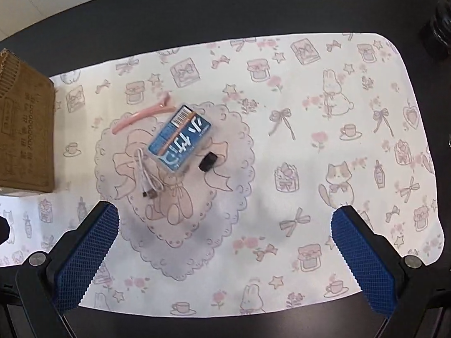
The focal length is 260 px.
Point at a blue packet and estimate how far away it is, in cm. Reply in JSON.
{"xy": [185, 130], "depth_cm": 31.1}
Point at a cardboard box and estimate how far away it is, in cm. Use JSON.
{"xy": [6, 143], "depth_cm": 24.6}
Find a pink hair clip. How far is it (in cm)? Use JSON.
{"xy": [159, 108], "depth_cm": 34.2}
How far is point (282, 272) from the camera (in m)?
0.29
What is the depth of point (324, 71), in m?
0.35
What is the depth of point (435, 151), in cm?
30.7
